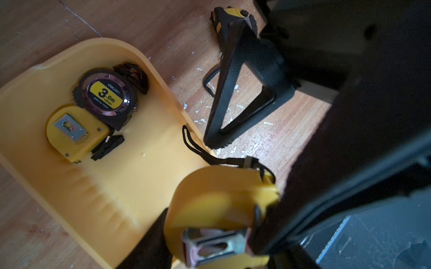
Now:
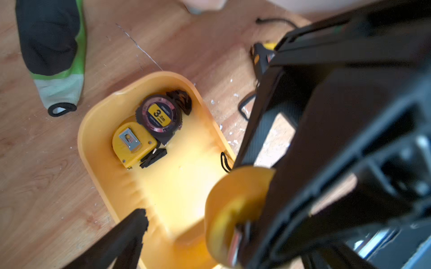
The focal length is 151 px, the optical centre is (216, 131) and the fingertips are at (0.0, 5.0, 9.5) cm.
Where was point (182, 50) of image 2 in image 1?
[129, 15]
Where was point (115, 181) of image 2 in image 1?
[59, 179]
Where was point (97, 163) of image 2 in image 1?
[23, 162]
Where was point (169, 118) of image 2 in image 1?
[120, 98]
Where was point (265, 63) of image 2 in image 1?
[227, 29]
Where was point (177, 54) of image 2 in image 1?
[123, 20]
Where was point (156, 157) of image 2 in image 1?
[111, 146]
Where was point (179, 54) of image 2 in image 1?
[125, 20]
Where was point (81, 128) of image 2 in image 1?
out of view
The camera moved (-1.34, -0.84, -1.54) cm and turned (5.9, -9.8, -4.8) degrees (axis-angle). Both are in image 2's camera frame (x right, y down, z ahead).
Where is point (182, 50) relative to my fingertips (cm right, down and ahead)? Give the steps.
Match in image 1: (129, 15)
Lens distortion: small
Without the rotation = (129, 15) rotated by (-5.9, 9.8, 4.8) degrees = (173, 40)
Parallax in y = 40 − 50 = -10 px
Pixels from centre = 40 − 131 = -91 px
Depth = (focal length × move down − pixels from centre × move ahead) / parallax = (151 × (-0.84) − (-91) × (-1.54)) / (-10) = (-126.84 − 140.14) / (-10) = -266.98 / (-10) = 26.7 cm
Right of the camera ≈ -6.1 cm
Down from the camera ≈ -13.4 cm
Offset = (right, down, depth) − fingertips = (-6.1, -13.4, 26.7) − (0.0, 5.0, 9.5) = (-6.1, -18.4, 17.2) cm
Is that point where the fingertips would close? no
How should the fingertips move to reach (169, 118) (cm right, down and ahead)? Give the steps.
Match in image 1: (120, 98)
Lens distortion: small
Without the rotation = (120, 98) rotated by (-5.9, 9.8, 4.8) degrees = (156, 110)
Parallax in x = 156 − 169 = -13 px
Pixels from centre = 156 − 216 = -60 px
Depth = (focal length × move right − pixels from centre × move ahead) / parallax = (151 × (-1.34) − (-60) × (-1.54)) / (-13) = (-202.34 − 92.4) / (-13) = -294.74 / (-13) = 22.7 cm
Right of the camera ≈ -7.0 cm
Down from the camera ≈ -1.8 cm
Offset = (right, down, depth) − fingertips = (-7.0, -1.8, 22.7) − (0.0, 5.0, 9.5) = (-7.0, -6.8, 13.2) cm
Is that point where the fingertips would close? no
